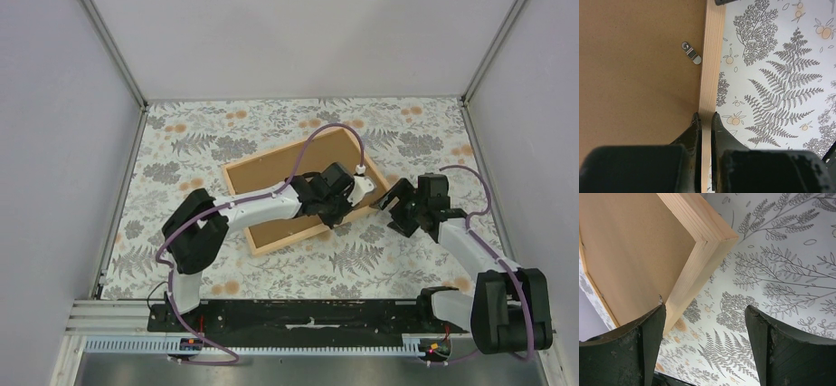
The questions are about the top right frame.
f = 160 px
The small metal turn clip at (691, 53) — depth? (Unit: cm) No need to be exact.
16
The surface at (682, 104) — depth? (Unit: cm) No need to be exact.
17
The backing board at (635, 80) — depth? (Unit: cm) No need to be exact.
16
